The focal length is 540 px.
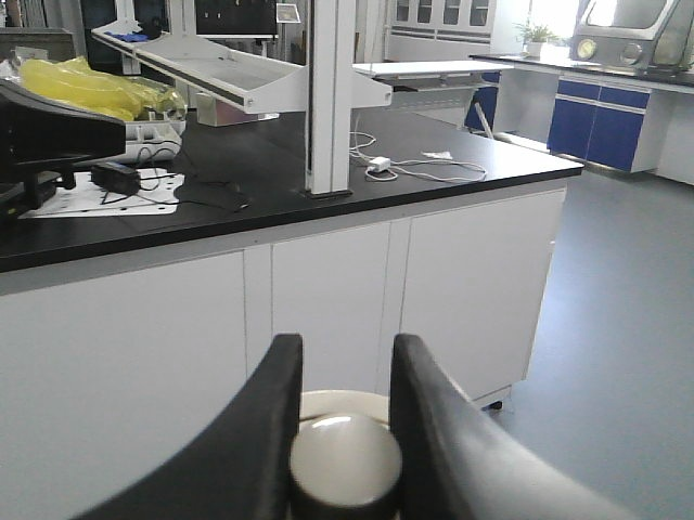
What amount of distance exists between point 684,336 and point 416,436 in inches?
95.92

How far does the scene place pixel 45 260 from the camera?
837 millimetres

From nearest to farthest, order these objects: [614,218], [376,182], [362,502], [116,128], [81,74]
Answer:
[362,502] → [116,128] → [376,182] → [81,74] → [614,218]

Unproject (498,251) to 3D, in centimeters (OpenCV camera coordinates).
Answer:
(39.6, 2.6, 139.4)

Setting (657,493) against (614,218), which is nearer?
(657,493)

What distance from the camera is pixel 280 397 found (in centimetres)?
9.0

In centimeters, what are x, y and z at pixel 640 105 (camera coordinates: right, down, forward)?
(208.7, -96.6, 384.0)

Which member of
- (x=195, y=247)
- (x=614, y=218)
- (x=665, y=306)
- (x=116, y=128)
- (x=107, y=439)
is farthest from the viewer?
(x=614, y=218)

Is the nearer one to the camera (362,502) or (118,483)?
(362,502)

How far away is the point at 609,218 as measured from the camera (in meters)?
3.340

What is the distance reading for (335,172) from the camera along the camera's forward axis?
3.614 feet

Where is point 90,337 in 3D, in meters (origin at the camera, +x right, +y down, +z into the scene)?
(-0.435, 0.164, 0.930)

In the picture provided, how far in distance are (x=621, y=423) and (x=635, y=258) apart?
138.9 cm

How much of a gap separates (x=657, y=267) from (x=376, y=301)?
2.076 metres

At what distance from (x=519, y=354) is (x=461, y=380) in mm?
232

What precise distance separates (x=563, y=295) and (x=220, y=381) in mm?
1771

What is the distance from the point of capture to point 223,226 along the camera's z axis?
0.962m

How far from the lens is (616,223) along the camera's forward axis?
3.244m

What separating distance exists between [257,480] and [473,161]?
55.38 inches

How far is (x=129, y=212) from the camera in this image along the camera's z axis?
98.0 centimetres

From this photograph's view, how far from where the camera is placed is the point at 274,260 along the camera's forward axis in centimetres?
105.8

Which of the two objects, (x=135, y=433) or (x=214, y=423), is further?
(x=135, y=433)

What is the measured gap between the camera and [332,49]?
1.008 metres
